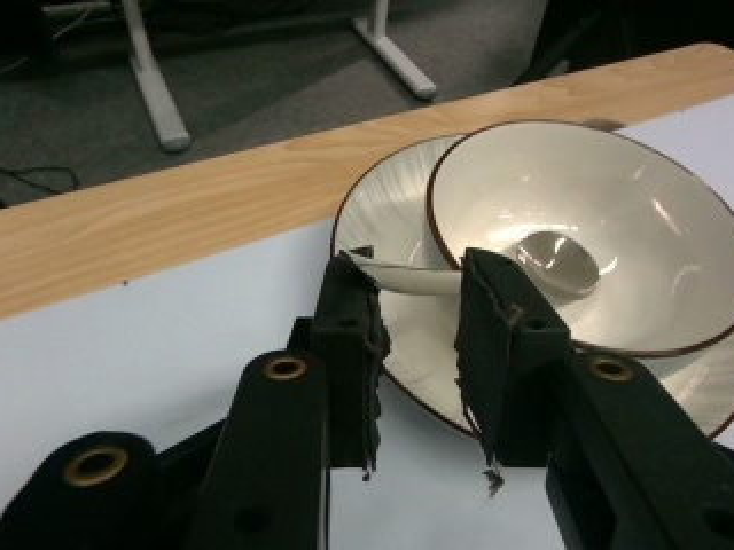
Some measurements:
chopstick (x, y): Not in this picture
can see the bowl: True
proximity winner the point at (127, 266) vs the point at (608, 95): The point at (127, 266)
3D dist the point at (180, 184) to the point at (303, 37): 156.2 cm
